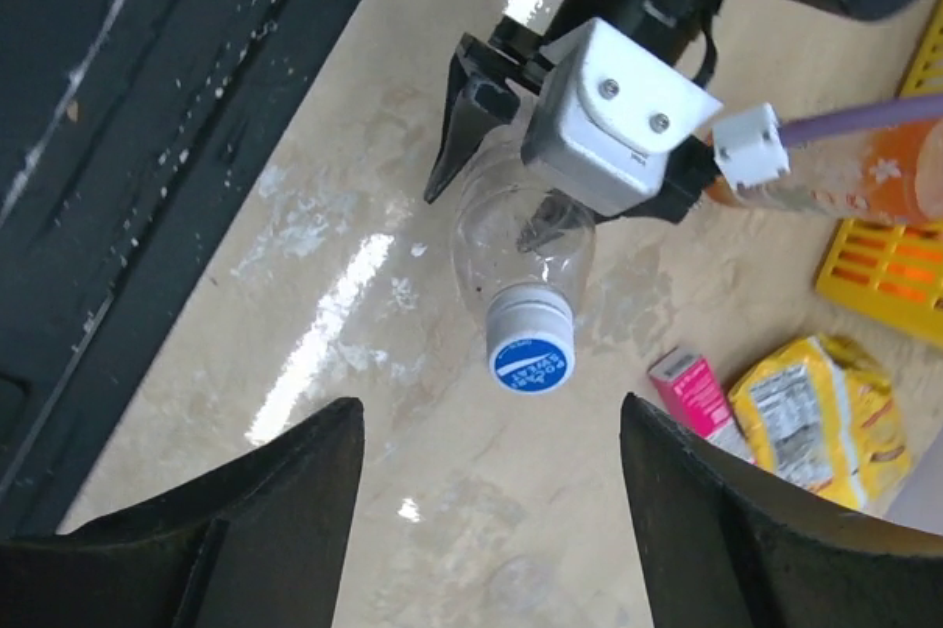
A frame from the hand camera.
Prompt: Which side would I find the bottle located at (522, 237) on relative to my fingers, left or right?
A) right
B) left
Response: A

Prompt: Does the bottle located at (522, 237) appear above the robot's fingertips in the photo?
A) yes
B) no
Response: A

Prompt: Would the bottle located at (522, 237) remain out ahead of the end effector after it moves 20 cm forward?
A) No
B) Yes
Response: A

